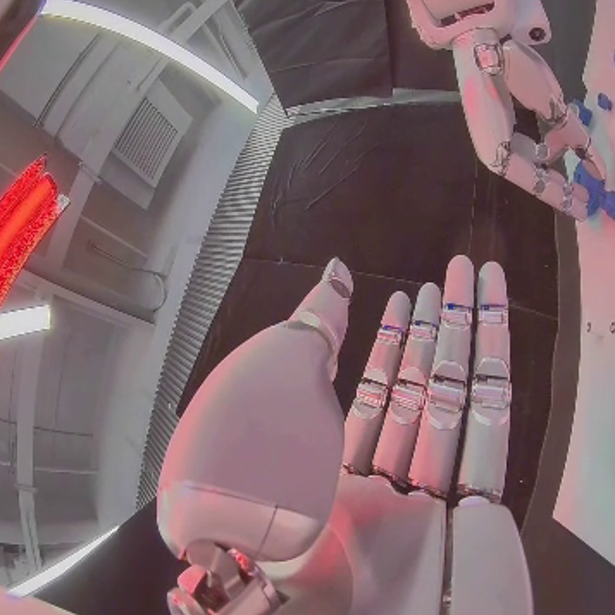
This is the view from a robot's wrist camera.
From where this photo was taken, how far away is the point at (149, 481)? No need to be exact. 115 cm
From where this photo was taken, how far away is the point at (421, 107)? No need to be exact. 88 cm
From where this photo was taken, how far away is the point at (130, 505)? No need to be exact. 121 cm
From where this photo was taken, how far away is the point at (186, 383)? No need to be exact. 111 cm
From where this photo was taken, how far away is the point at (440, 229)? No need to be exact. 70 cm
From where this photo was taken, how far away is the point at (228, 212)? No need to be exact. 137 cm
